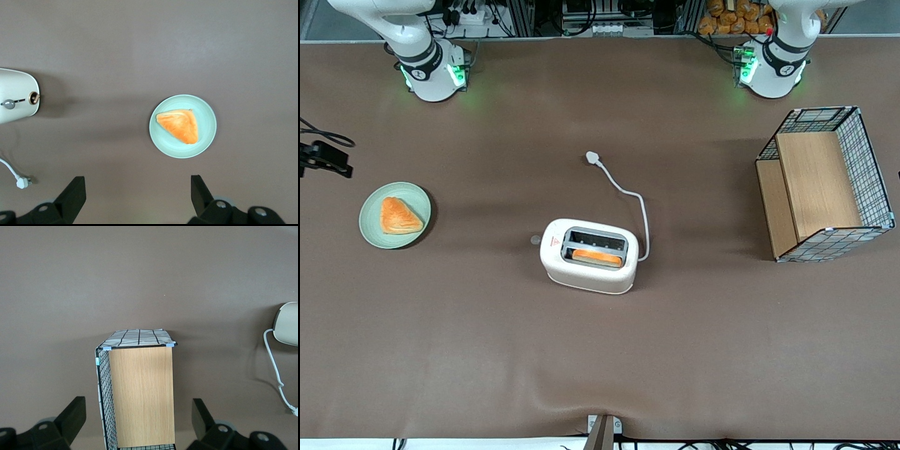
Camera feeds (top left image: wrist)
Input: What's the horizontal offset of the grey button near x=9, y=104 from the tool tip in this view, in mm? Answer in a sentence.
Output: The side-to-side move that centers the gripper on the grey button near x=9, y=104 is 326mm to the left.
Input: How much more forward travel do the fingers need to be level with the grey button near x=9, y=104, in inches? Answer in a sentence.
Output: Measured along the approach axis, the fingertips are short of the grey button near x=9, y=104 by 10.6in.
